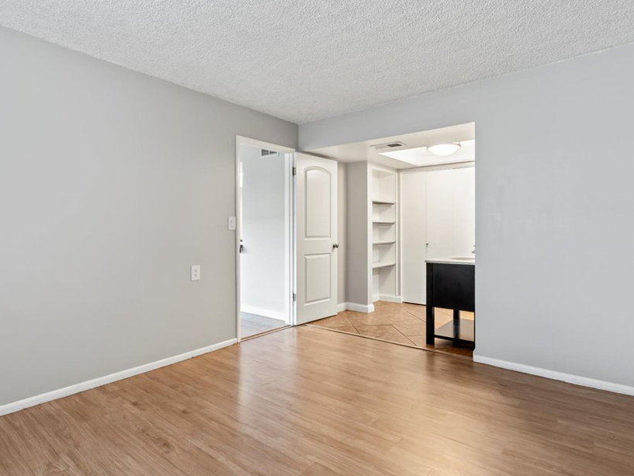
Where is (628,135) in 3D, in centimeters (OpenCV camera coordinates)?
(214, -70, 258)

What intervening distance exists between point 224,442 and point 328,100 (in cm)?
308

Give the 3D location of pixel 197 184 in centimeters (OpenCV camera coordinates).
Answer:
(-110, -50, 359)

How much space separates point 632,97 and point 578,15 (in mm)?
767

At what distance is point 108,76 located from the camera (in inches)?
118

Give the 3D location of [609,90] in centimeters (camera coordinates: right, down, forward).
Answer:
(206, -104, 265)

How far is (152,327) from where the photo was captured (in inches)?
129

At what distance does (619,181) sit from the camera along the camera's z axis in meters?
2.62

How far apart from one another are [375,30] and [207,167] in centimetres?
197

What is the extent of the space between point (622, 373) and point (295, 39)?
127 inches

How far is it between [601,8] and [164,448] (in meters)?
3.47

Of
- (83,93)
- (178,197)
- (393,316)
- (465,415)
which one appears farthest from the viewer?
(393,316)

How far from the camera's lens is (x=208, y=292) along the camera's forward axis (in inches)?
145

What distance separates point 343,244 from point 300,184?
1.33 metres

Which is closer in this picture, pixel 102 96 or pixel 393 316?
pixel 102 96

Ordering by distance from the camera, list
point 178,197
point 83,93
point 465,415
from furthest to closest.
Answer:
point 178,197
point 83,93
point 465,415

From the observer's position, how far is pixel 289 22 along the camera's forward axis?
239cm

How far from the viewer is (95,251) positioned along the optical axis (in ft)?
9.55

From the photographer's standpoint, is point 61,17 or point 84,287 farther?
point 84,287

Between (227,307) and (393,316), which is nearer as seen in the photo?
(227,307)

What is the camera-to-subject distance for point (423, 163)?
18.9 ft

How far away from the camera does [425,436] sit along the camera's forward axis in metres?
2.11

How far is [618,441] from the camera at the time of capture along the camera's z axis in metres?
2.02
